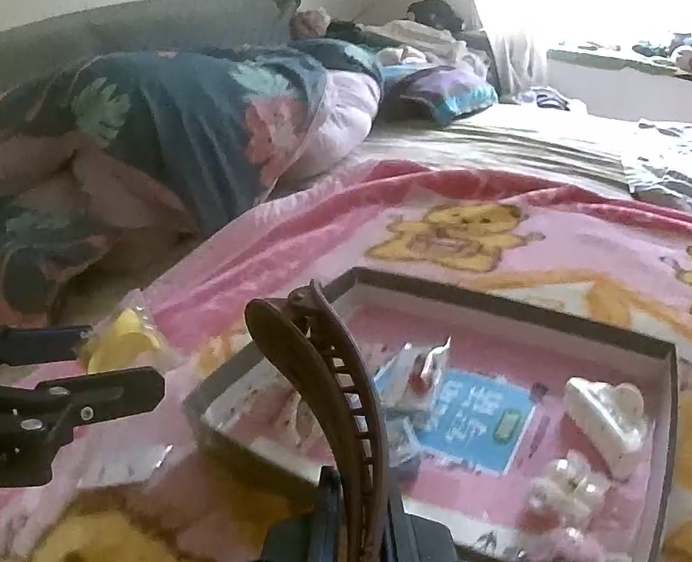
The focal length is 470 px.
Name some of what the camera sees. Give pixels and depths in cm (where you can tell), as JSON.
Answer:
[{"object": "tray", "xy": [670, 446], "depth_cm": 22.5}, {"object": "long brown hair clip", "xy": [339, 392]}]

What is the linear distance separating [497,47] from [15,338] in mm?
2719

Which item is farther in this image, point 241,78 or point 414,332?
point 241,78

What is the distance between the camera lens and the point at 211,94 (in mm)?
601

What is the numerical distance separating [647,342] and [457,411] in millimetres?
167

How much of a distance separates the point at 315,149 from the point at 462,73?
36.98 inches

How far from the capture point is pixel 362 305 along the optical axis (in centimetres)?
45.5

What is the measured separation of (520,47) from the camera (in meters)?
2.32

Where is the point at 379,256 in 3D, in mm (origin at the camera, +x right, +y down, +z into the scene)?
(39, -29, 558)

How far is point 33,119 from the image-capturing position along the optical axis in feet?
1.73

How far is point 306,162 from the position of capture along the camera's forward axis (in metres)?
0.83

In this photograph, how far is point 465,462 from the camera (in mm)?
274

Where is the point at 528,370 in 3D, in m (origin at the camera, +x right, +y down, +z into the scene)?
(0.143, 0.066, 0.345)

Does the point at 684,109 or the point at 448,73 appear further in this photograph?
the point at 684,109

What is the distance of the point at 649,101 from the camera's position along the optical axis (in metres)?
2.15

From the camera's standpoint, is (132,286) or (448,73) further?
(448,73)

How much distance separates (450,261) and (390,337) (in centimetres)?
16.2

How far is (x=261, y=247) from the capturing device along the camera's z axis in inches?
24.56
